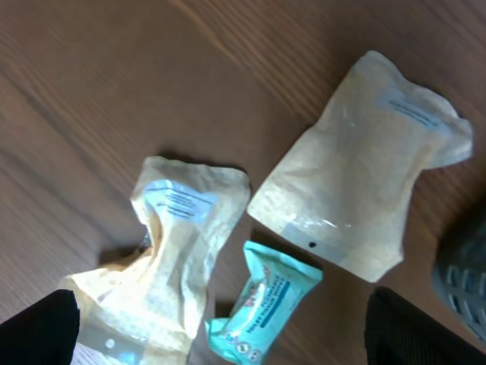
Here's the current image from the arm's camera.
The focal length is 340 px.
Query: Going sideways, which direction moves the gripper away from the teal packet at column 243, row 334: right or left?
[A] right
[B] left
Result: B
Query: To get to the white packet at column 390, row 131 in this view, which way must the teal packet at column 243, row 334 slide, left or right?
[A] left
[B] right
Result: B
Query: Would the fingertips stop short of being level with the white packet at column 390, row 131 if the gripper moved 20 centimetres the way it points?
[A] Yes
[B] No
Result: A
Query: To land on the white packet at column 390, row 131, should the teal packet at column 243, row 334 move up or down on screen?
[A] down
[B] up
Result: B
